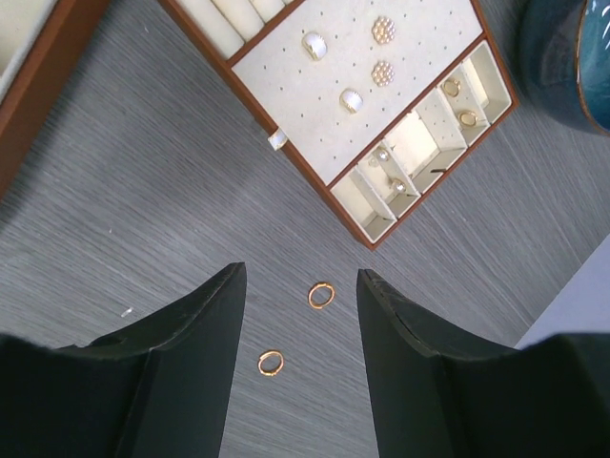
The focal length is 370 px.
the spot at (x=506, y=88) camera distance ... 26.6 cm
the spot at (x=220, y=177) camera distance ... 23.1 cm
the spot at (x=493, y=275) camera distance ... 35.7 cm
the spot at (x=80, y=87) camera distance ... 18.9 cm
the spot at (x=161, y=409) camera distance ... 6.4 cm
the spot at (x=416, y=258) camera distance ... 31.3 cm
